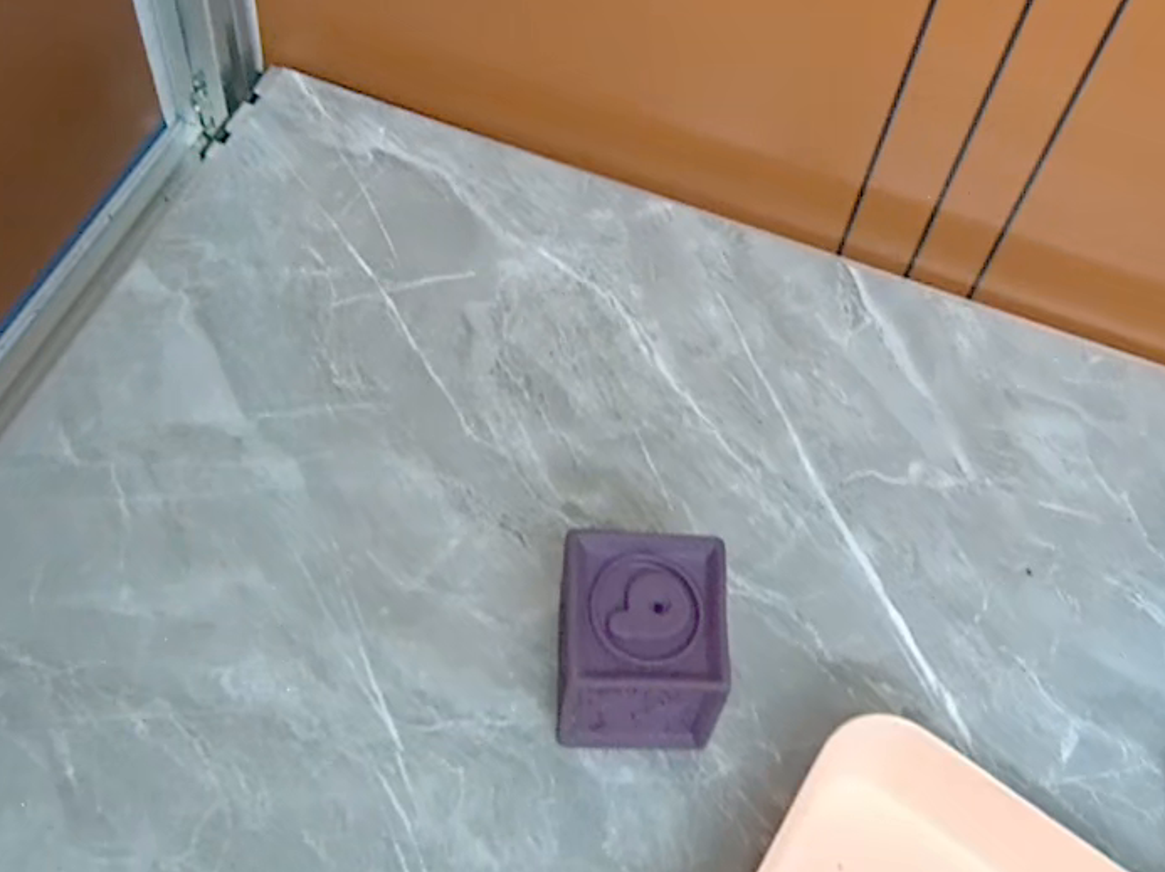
Do you know how wide the purple cube seen at 639,651 is in metres? No need to be exact.
0.06

What's the distance from my viewpoint to the purple cube seen at 639,651 in metres? No need to be exact.
0.37

